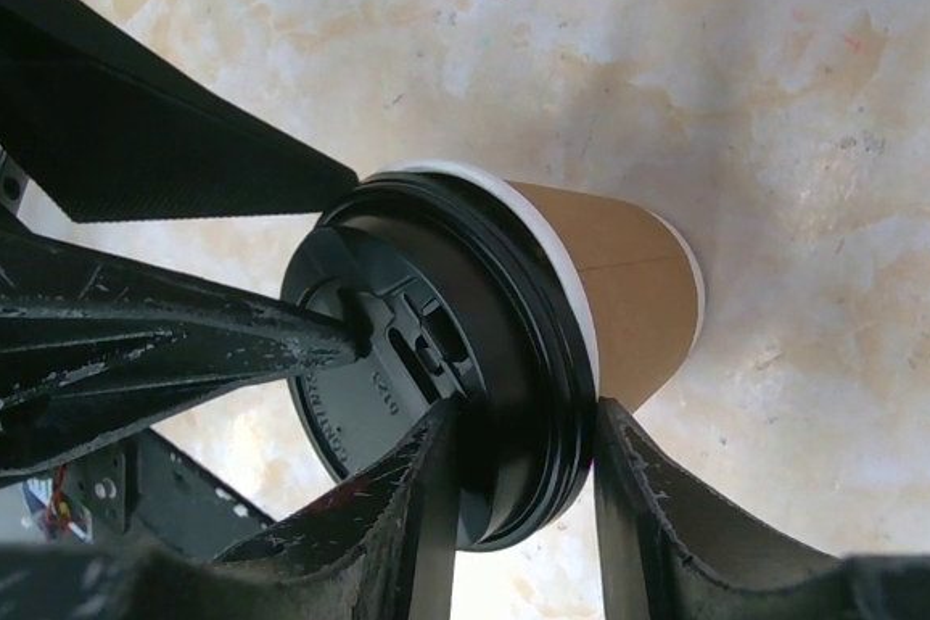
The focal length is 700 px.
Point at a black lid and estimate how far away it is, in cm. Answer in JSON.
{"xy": [419, 263], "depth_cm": 13.6}
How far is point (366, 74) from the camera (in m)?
0.28
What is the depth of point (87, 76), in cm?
14.0
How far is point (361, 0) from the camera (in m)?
0.27
